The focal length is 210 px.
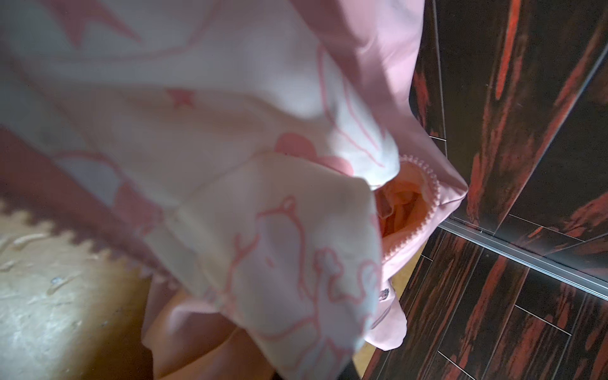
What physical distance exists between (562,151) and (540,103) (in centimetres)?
7.7

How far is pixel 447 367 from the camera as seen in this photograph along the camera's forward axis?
63.3 cm

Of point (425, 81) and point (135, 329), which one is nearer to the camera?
point (135, 329)

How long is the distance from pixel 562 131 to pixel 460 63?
0.121 m

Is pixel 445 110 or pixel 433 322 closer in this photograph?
pixel 445 110

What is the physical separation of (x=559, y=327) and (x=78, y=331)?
91.2 centimetres

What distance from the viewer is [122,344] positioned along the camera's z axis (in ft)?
0.415

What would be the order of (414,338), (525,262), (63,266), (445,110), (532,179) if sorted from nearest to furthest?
(63,266) → (445,110) → (532,179) → (525,262) → (414,338)

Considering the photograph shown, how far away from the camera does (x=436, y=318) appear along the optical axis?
0.683 meters

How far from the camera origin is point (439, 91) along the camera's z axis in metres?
0.258

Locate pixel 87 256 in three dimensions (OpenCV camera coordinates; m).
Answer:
(-0.108, 0.028, 0.102)

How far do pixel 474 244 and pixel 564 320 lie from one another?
245 millimetres

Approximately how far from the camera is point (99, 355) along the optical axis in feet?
0.393

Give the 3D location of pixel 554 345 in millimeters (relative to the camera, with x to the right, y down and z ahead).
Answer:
(616, 364, 543)

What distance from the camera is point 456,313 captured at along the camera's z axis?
661 millimetres

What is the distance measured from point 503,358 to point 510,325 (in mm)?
84

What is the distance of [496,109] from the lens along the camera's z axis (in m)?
0.236

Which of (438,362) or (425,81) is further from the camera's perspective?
(438,362)

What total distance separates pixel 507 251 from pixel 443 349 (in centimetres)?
33.8

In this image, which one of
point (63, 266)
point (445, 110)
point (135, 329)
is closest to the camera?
point (63, 266)

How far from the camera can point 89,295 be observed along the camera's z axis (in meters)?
0.108

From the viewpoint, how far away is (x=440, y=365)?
641 mm

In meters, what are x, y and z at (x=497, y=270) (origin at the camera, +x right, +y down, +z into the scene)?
(0.557, 0.217, 0.648)
